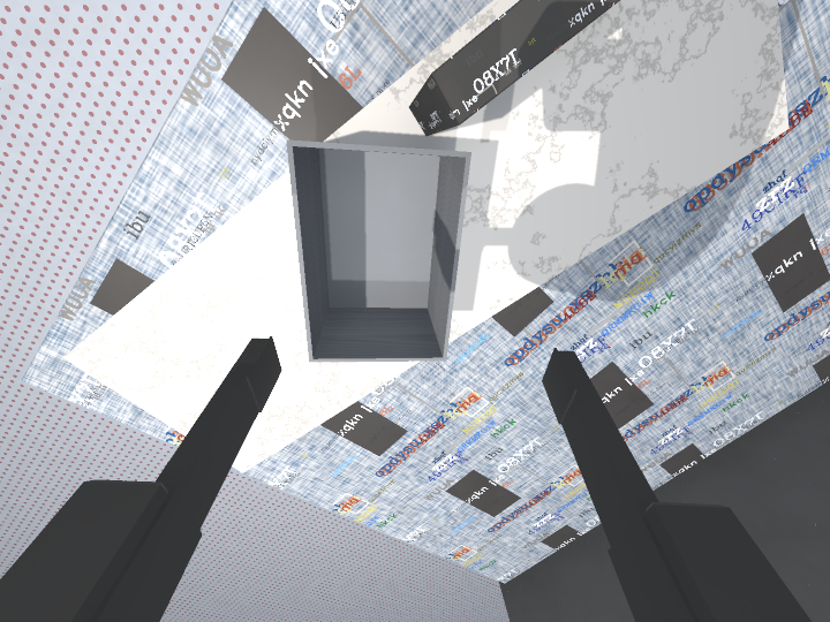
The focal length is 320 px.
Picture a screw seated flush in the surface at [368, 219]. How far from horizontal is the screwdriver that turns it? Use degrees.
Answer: 90
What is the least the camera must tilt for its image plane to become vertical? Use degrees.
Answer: 63
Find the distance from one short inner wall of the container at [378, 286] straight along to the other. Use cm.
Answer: 14
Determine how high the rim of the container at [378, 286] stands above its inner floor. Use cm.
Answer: 9
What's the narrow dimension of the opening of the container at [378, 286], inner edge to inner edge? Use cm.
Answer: 10
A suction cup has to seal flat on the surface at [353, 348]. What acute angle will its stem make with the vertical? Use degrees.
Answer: 90
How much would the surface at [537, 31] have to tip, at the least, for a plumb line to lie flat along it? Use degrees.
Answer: 90
